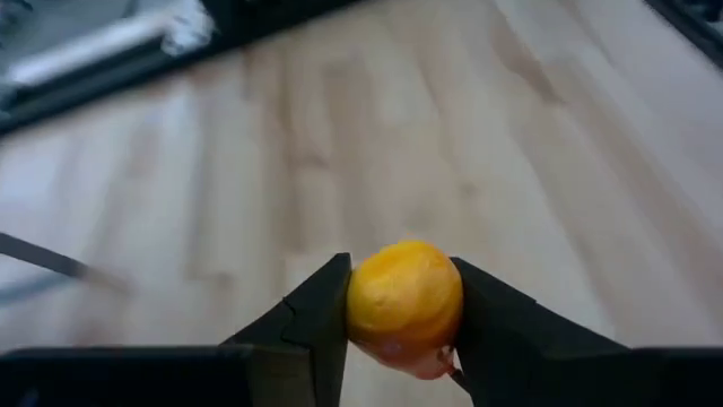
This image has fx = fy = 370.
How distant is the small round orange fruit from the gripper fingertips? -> The distance from the fingertips to the small round orange fruit is 3.0cm.
